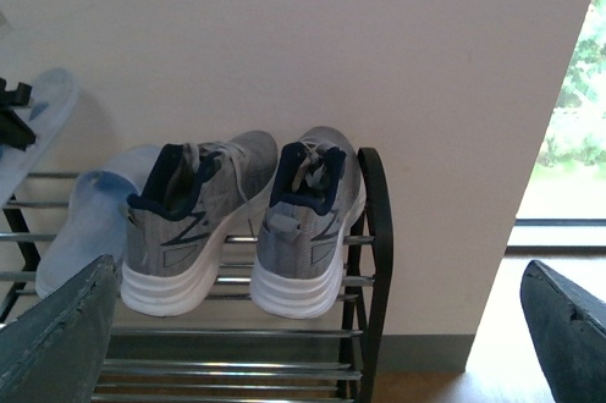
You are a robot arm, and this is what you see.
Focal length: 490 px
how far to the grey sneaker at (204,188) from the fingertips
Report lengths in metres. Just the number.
0.350
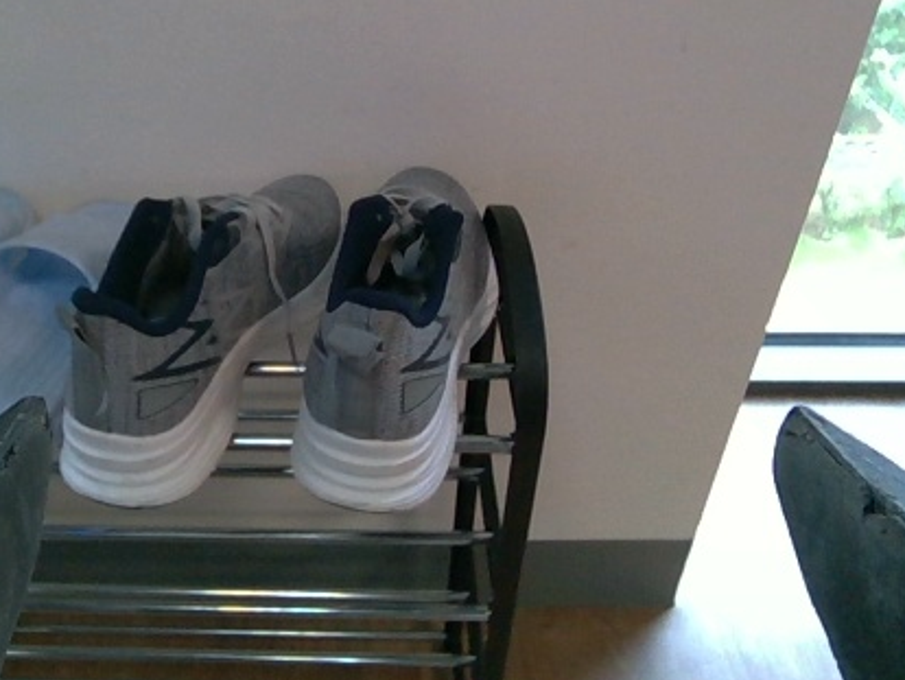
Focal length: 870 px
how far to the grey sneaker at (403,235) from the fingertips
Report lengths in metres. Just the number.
0.381
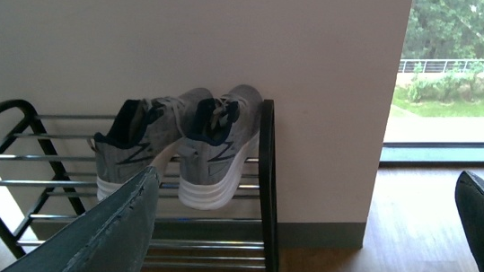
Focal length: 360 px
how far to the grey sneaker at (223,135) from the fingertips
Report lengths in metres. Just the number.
0.394
